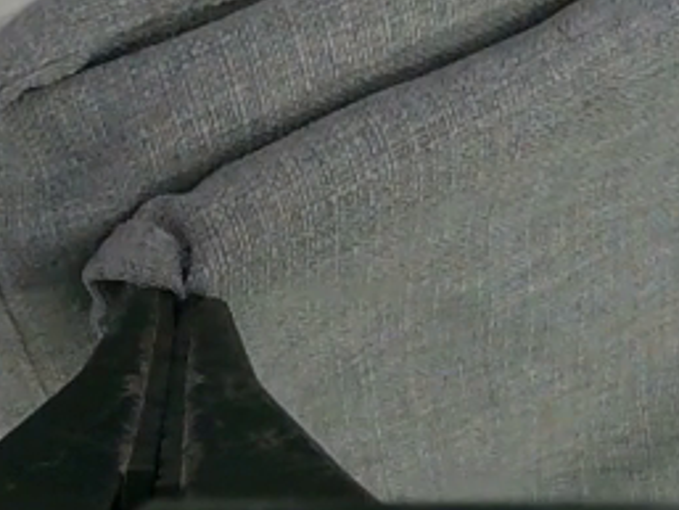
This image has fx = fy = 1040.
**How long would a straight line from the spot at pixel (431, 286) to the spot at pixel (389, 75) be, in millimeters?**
45

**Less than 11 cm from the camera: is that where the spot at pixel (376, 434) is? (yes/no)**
no

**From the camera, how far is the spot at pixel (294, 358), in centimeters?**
18.9

